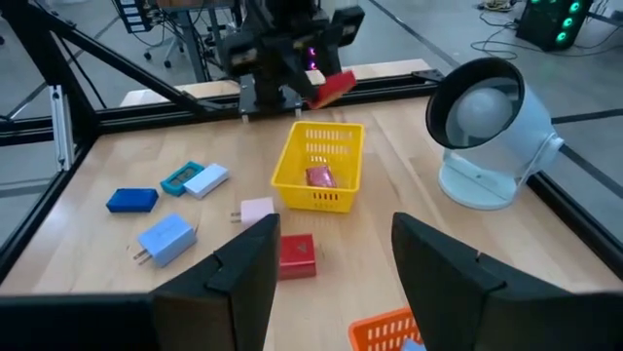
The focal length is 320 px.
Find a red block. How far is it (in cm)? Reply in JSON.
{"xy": [297, 258], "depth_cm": 35.5}
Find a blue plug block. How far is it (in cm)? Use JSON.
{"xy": [130, 200], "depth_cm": 45.7}
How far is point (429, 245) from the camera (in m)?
0.079
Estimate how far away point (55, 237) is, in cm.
43.2
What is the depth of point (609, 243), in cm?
35.7
